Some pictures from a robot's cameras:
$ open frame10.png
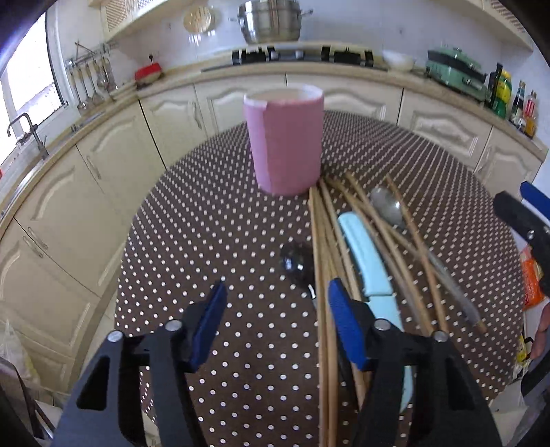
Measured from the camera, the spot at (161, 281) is 17.5 cm away.
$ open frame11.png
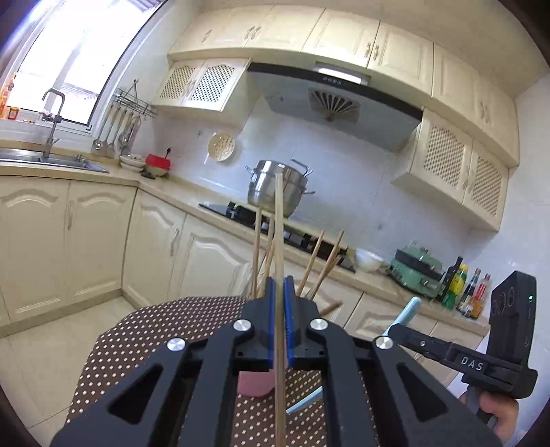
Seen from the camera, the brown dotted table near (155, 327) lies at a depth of 26.3 cm.
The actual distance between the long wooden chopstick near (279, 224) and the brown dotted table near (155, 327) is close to 27.2 cm.
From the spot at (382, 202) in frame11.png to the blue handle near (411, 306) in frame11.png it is 117.4 cm.
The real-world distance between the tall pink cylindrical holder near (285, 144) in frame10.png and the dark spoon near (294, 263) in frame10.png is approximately 10.8 cm.
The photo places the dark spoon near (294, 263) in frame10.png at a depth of 17.8 cm.
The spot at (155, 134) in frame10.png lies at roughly 94.5 cm from the camera.
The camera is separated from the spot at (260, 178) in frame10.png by 23.6 cm.
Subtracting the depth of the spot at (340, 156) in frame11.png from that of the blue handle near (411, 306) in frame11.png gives -107.2 cm.
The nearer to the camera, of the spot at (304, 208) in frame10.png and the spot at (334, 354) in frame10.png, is the spot at (334, 354) in frame10.png.
